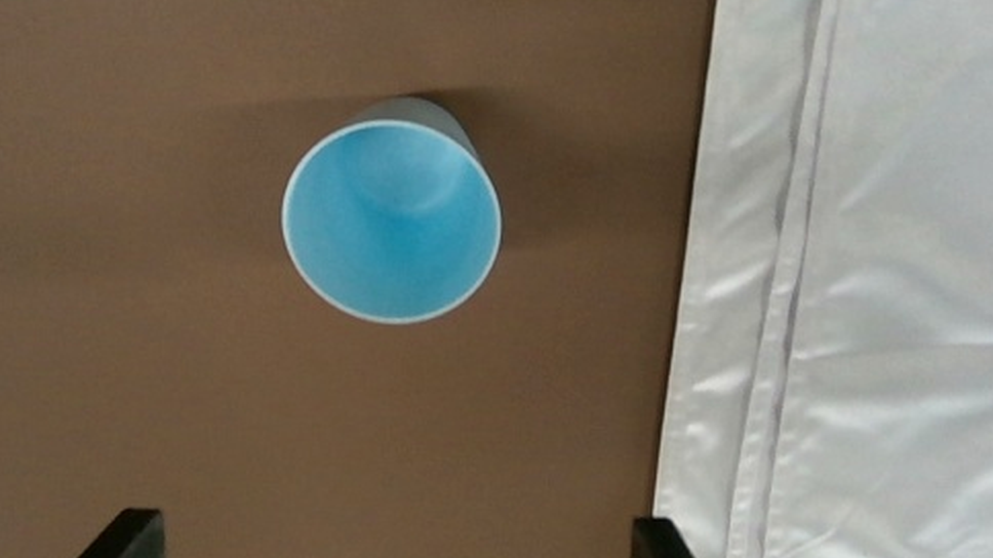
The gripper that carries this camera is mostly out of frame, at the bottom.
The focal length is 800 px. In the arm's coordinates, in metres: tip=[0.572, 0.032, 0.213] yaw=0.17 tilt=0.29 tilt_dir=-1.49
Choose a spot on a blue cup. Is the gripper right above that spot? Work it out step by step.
Blue cup: at (390, 204)
Going straight down, the gripper lands at: (435, 239)
Offset right in the picture: about -0.020 m
Offset up in the picture: about 0.007 m
Picture right, in the arm's axes = (cos(yaw), sin(yaw)) = (cos(0.17), sin(0.17)) = (0.986, 0.169)
Picture up, in the arm's axes = (-sin(yaw), cos(yaw)) = (-0.169, 0.986)
Move = offset right * picture right + offset up * picture up = -0.020 * (0.986, 0.169) + 0.007 * (-0.169, 0.986) = (-0.021, 0.004) m
Goal = tip + move = (0.572, 0.032) + (-0.021, 0.004) = (0.551, 0.036) m
Distance to move = sqrt((-0.021)^2 + 0.004^2) = 0.021 m
Lined up (within 0.02 m)? 0.021 >= 0.02, so no
